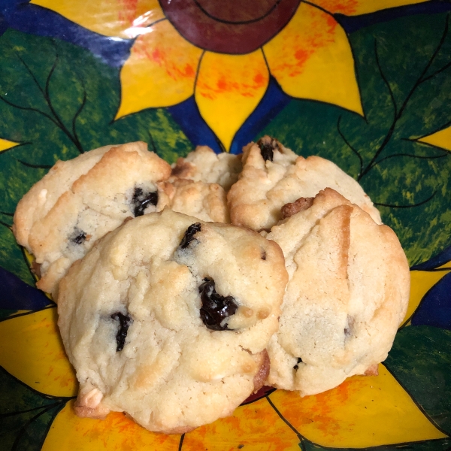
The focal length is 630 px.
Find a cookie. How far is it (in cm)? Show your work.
Pixel: (171, 319)
Opposite edges: (76, 403), (276, 245)
Span in the image = sqrt((276 - 76)**2 + (403 - 245)**2) = 255 px
Real span ~ 7.0 cm
Depth = focal length * real span / span in the image = 630 * 7.0 / 255 = 17.3 cm
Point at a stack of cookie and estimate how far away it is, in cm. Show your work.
Pixel: (212, 278)
Opposite edges: (37, 263), (407, 290)
Span in the image = sqrt((407 - 37)**2 + (290 - 263)**2) = 371 px
Real span ~ 10.6 cm
Depth = focal length * real span / span in the image = 630 * 10.6 / 371 = 18.0 cm
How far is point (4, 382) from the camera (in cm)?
18.1
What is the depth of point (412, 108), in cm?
22.5
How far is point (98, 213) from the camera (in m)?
0.200
